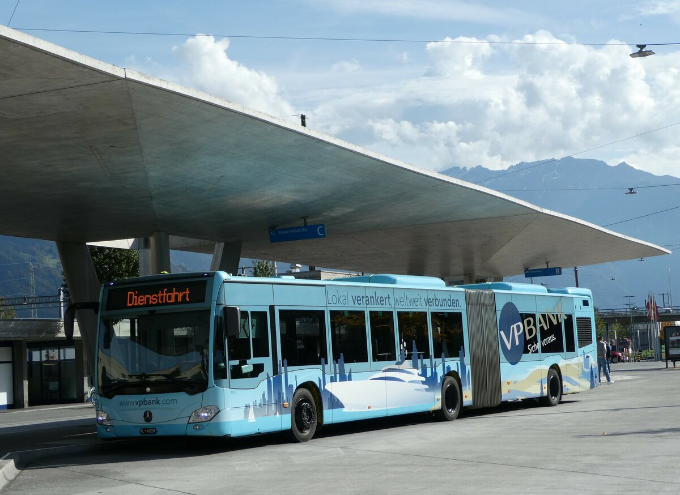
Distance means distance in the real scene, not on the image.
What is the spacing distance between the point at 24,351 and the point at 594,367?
24185 millimetres

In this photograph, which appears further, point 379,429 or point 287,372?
point 379,429

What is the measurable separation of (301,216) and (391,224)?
4682 millimetres

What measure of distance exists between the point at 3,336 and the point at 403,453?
2785 cm

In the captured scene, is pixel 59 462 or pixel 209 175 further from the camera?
pixel 209 175

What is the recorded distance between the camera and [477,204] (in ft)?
95.3

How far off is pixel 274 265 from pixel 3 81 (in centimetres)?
4102

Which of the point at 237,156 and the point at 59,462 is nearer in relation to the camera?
the point at 59,462

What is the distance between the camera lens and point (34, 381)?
136ft

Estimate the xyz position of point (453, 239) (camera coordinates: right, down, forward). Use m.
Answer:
(4.68, -0.34, 36.84)

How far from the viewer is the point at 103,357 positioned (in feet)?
47.6

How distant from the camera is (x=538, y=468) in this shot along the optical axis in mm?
10695

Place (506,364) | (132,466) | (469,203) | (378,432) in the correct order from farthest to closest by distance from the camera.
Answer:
(469,203), (506,364), (378,432), (132,466)

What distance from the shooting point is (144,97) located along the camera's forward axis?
15289mm

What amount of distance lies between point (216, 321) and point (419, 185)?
40.3 ft

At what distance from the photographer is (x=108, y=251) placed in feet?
165

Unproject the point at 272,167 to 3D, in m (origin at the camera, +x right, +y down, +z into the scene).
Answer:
(-1.62, -1.92, 21.45)

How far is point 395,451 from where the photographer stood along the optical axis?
13.3 metres

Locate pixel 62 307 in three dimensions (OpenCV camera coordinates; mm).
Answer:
(-14896, 3211, 48031)

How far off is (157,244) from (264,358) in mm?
16001

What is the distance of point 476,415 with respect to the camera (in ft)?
68.3

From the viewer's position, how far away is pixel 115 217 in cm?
2645

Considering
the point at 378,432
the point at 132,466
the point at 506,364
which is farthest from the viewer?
the point at 506,364
